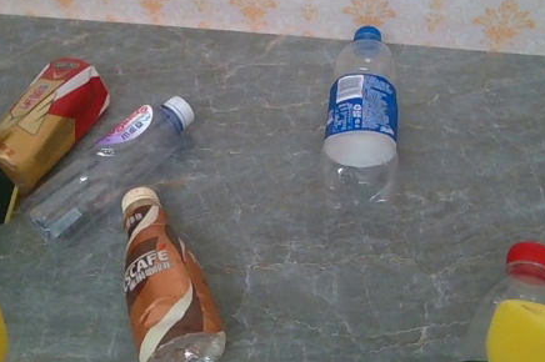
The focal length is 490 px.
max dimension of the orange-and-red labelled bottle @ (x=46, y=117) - 5.4 inches
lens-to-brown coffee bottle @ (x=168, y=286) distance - 13.1 inches
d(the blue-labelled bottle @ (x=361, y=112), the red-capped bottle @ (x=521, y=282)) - 7.0 inches
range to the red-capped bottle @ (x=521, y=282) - 13.1 inches
